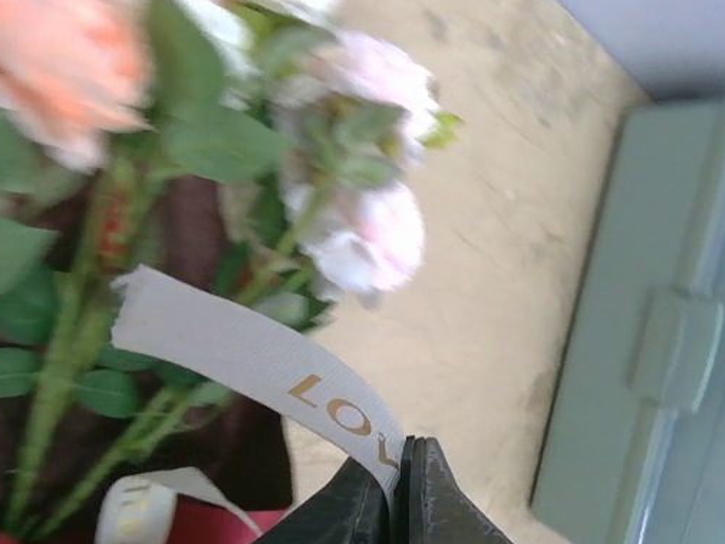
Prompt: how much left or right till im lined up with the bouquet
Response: From here, 3.8 inches left.

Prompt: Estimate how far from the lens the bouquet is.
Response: 7.0 inches or so.

